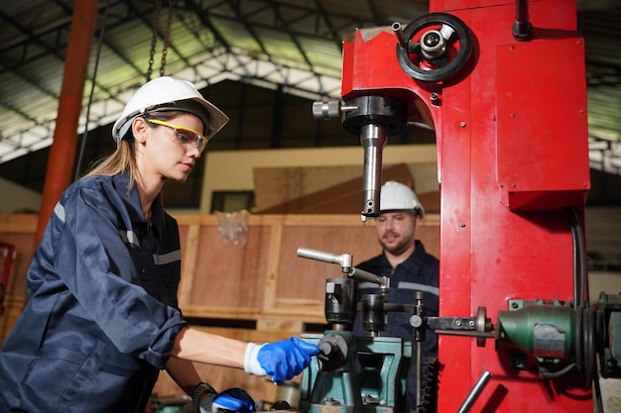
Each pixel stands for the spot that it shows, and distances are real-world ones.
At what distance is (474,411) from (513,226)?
16.3 inches

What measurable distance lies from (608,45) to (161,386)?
5.90m

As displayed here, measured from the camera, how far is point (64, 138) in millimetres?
4105

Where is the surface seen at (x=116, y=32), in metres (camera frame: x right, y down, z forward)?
(-3.34, -3.01, 9.97)

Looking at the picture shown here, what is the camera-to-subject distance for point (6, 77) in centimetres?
988

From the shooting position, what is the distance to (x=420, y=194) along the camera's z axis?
14.1ft

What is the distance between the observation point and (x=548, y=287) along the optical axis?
4.13 ft

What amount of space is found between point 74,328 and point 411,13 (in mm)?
6799

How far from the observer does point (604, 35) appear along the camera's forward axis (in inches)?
245

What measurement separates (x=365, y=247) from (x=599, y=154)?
7910 mm

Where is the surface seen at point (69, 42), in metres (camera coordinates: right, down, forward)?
(-1.82, -1.25, 4.38)

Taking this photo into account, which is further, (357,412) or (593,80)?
(593,80)

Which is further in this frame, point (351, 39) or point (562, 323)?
point (351, 39)

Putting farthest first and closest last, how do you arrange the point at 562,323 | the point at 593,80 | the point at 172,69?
the point at 172,69 → the point at 593,80 → the point at 562,323

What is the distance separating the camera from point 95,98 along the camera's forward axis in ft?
39.2

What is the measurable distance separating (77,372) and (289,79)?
1194cm

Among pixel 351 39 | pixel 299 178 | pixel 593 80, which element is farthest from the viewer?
pixel 593 80

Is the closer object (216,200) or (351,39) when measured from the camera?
(351,39)

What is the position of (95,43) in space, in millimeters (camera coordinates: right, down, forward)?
(-3614, -2754, 9727)

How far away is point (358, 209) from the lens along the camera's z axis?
4.34 m

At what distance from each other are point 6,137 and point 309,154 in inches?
305

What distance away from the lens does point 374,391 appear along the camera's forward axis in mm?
1335

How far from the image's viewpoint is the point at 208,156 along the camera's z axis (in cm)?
718
